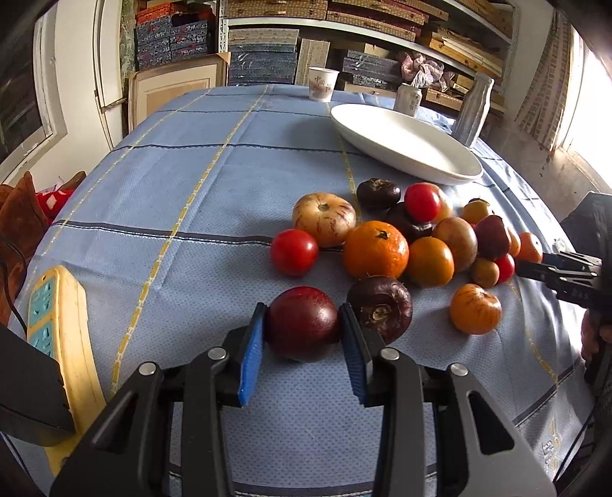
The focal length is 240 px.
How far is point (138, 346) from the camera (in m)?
0.111
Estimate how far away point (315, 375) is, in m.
0.115
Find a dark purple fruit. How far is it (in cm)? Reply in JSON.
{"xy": [380, 306], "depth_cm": 12.1}
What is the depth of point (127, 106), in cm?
94.9
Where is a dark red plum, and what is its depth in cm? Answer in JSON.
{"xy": [301, 323], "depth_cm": 9.9}
